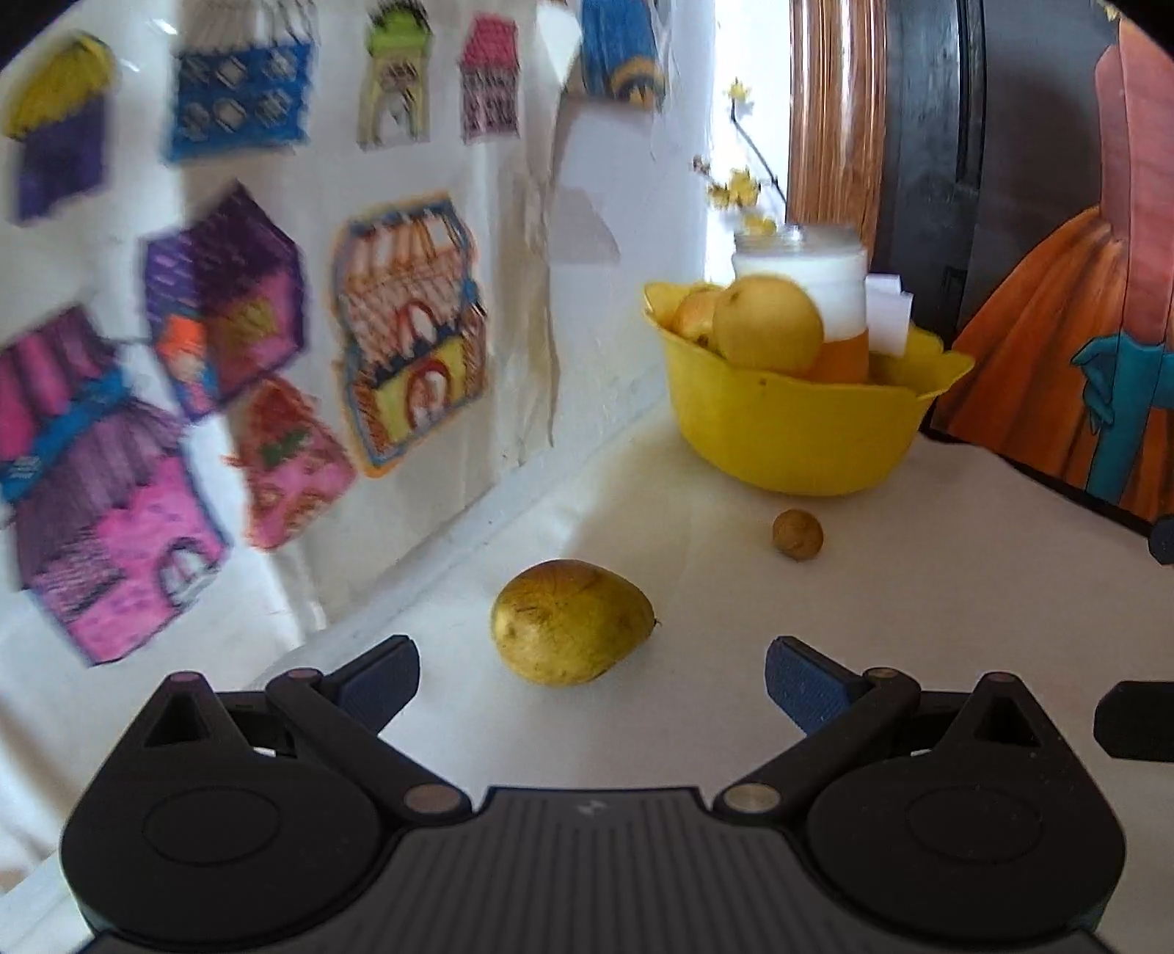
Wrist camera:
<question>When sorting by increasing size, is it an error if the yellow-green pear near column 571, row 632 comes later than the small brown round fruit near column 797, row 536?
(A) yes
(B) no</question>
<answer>B</answer>
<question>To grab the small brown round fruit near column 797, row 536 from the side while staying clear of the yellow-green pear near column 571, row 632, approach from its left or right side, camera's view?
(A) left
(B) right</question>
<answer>B</answer>
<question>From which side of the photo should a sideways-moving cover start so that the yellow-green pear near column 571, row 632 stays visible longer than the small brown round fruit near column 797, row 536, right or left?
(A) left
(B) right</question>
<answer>B</answer>
